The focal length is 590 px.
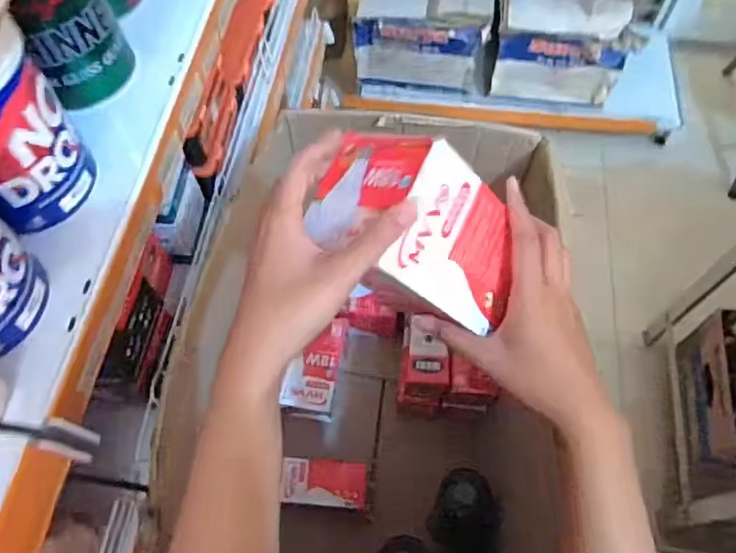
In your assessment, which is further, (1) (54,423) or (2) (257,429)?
(1) (54,423)

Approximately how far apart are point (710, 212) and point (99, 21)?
1903 mm

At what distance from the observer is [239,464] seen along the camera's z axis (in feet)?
0.975

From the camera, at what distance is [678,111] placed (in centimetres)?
179.2

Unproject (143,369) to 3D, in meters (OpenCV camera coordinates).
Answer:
(-0.213, 0.088, 0.555)

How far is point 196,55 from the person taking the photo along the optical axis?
0.553 meters

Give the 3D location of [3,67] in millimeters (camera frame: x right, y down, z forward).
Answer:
(-230, -132, 362)

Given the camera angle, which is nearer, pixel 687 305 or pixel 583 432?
pixel 583 432

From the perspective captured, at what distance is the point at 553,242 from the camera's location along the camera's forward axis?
38.8 cm

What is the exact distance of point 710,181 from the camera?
6.146ft

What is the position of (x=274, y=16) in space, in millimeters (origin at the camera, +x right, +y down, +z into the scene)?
(-139, -384, 859)

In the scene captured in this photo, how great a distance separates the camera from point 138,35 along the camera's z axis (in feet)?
1.812

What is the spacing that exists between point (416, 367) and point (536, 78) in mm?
1185

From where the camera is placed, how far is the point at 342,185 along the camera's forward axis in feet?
1.200

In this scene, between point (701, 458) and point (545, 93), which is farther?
point (545, 93)

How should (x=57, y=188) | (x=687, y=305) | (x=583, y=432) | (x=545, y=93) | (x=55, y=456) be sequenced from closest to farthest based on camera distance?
(x=583, y=432)
(x=55, y=456)
(x=57, y=188)
(x=687, y=305)
(x=545, y=93)

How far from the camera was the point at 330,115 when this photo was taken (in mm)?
669

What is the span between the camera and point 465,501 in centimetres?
73.5

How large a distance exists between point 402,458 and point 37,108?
2.383 ft

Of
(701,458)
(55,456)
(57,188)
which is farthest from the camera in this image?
(701,458)

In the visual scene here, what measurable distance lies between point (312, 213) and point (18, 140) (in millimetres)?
203

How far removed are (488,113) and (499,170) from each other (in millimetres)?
1236

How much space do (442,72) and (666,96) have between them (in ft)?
2.220
